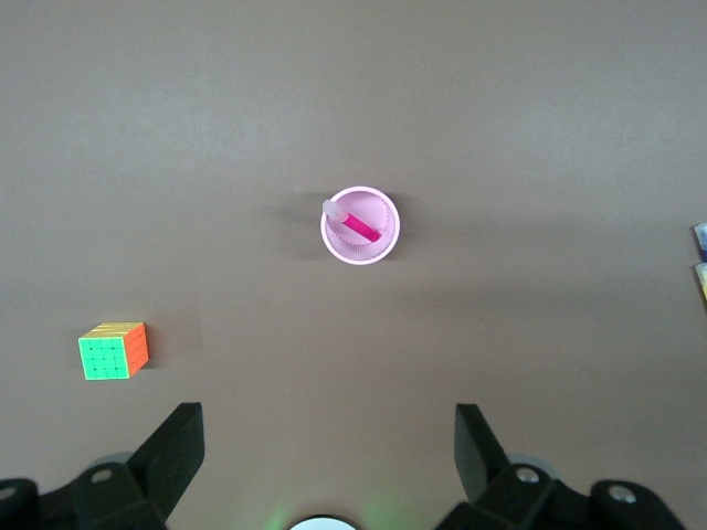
Input: Say the depth of pixel <634, 339>. (Unit: cm) Return JSON.
Output: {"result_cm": 63.0}
Input: Say the depth of pixel <492, 416>. (Unit: cm) Return JSON.
Output: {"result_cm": 65.3}
Input: Say the depth of the pink cup at <392, 225>. (Unit: cm) Return JSON.
Output: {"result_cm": 51.4}
Input: Say the depth of the pink marker at <359, 228>. (Unit: cm) Return JSON.
Output: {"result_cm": 53.0}
Input: Say the depth of pixel <268, 300>. (Unit: cm) Return JSON.
Output: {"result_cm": 60.7}
Input: Say the depth of pixel <39, 434>. (Unit: cm) Return JSON.
Output: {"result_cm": 64.7}
Input: Report the point-to-point distance between pixel <492, 416> and the pink marker at <359, 228>. (Unit: cm) Return JSON.
Output: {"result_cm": 36.5}
Input: Camera-to-pixel <256, 139> range? (Unit: cm) Return JSON.
Output: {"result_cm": 55.8}
